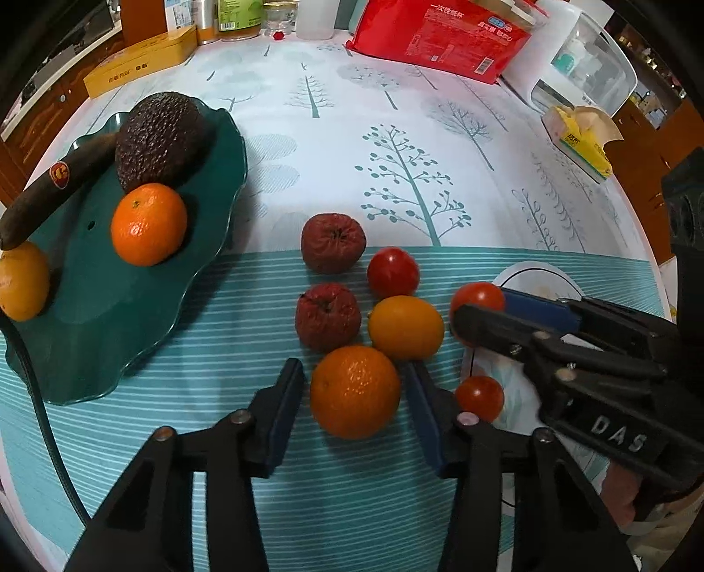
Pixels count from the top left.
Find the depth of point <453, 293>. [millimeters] 157 mm
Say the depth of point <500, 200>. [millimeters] 198 mm
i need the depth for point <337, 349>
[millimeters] 111 mm
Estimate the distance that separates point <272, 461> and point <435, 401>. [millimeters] 56 mm
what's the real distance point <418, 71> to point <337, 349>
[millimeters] 390 mm
